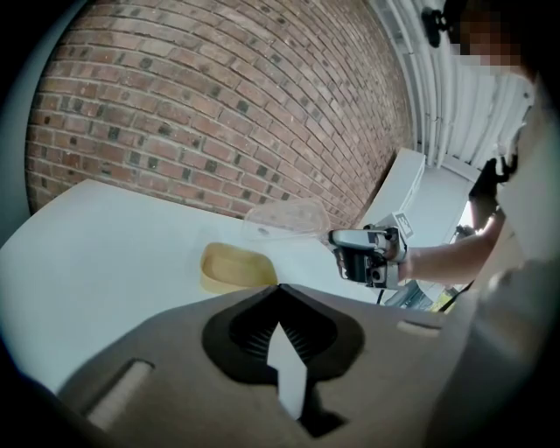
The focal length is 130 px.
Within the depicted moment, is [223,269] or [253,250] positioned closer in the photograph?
[223,269]

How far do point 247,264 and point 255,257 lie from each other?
0.031 meters

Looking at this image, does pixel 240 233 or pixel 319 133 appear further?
pixel 319 133

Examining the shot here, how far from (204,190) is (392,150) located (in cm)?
164.3

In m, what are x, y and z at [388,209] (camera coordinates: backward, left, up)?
(-1.013, -0.990, 0.122)

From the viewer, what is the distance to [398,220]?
20.0 cm

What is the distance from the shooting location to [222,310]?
62 mm

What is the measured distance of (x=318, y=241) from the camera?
2.953ft

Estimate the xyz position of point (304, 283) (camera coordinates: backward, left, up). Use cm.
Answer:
(-40.6, -8.1, -20.1)

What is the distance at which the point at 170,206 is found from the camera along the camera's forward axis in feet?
1.238

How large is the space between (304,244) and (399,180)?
1.136 metres

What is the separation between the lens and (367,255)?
223mm

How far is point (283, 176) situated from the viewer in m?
0.593

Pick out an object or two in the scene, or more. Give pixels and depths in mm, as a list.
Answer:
- yellow container (235, 269): 310 mm

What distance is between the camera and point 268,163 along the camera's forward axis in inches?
20.58

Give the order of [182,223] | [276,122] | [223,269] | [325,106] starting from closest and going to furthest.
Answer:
[223,269] < [182,223] < [276,122] < [325,106]

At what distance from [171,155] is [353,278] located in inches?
23.67

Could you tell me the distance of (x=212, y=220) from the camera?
45.0cm
